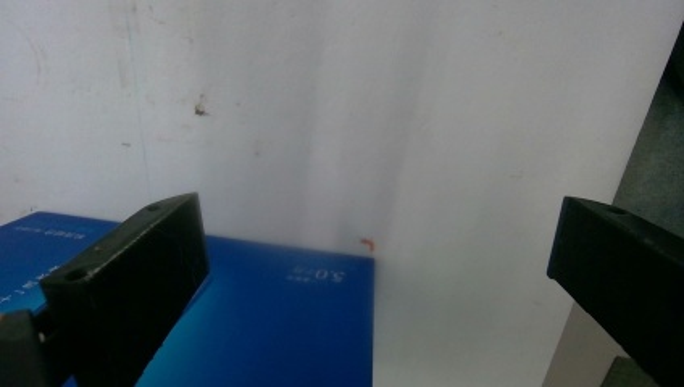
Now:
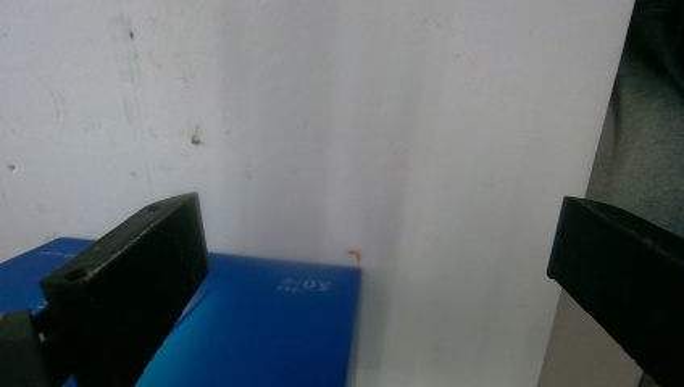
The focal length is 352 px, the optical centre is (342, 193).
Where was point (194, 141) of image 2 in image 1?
[198, 111]
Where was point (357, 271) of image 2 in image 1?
[370, 261]
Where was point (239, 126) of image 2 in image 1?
[250, 97]
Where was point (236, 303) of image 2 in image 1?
[243, 293]
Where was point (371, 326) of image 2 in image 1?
[379, 319]
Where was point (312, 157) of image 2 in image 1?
[330, 136]
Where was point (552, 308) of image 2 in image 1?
[568, 306]
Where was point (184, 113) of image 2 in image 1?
[188, 79]
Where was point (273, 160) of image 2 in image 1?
[286, 137]
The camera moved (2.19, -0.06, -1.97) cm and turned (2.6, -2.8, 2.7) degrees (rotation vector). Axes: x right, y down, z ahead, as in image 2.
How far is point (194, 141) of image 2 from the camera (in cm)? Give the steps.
In image 1: (198, 111)
Lens distortion: small
Corrected for the turn = (198, 111) rotated by (-2.6, 2.8, -2.7) degrees = (216, 135)
Disparity in x = 216 - 194 = 22 px
Pixels from centre = 216 - 342 = -126 px
Depth = (focal length × move right - pixels from centre × move ahead) / disparity = (352 × 2.19 - (-126) × (-1.97)) / 22 = (770.88 - 248.22) / 22 = 522.66 / 22 = 23.8 cm
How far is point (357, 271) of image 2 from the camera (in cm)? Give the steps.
In image 1: (370, 261)
Lens distortion: small
Corrected for the turn = (370, 261) rotated by (-2.6, 2.8, -2.7) degrees = (391, 276)
Disparity in x = 391 - 357 = 34 px
Pixels from centre = 391 - 342 = 49 px
Depth = (focal length × move right - pixels from centre × move ahead) / disparity = (352 × 2.19 - 49 × (-1.97)) / 34 = (770.88 - (-96.53)) / 34 = 867.41 / 34 = 25.5 cm
